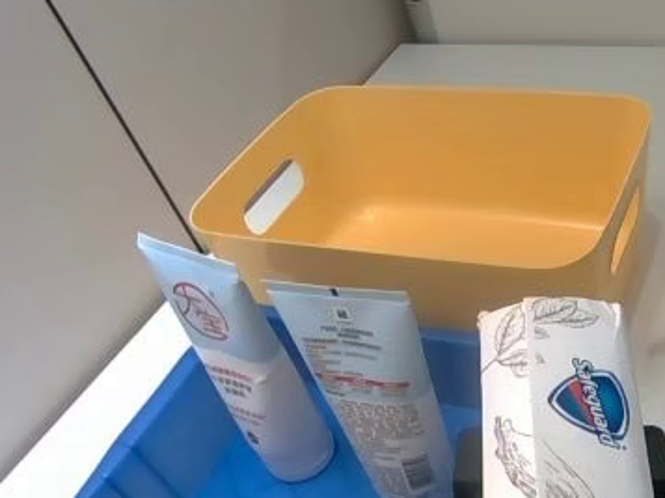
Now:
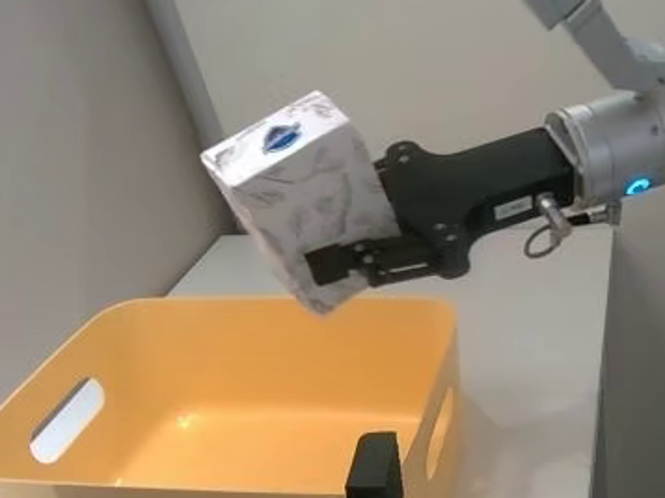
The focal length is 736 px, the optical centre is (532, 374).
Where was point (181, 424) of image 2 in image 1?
[369, 217]
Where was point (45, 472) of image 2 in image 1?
[258, 240]
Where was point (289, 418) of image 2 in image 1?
[470, 216]
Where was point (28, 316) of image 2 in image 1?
[236, 101]
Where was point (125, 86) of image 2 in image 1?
out of view
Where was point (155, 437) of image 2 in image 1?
[347, 223]
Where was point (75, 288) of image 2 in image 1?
[274, 79]
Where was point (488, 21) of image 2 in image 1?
out of view
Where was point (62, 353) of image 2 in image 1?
[272, 130]
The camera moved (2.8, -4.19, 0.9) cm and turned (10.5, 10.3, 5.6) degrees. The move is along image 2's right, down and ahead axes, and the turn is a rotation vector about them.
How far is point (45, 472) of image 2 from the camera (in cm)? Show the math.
In image 1: (258, 240)
Lens distortion: too large to triangulate
Depth ≈ 46.1 cm
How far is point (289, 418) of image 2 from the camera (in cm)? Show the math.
In image 1: (470, 216)
Lens distortion: small
Corrected for the turn = (470, 216) rotated by (-10.5, -10.3, -5.6) degrees = (327, 364)
Shift in y = 364 − 418 = -54 px
Pixels from centre = 364 − 374 = -10 px
Depth = (focal length × move down − pixels from centre × move ahead) / shift = (736 × (-4.19) − (-10) × 0.9) / (-54) = (-3083.84 − (-9)) / (-54) = -3074.84 / (-54) = 56.9 cm
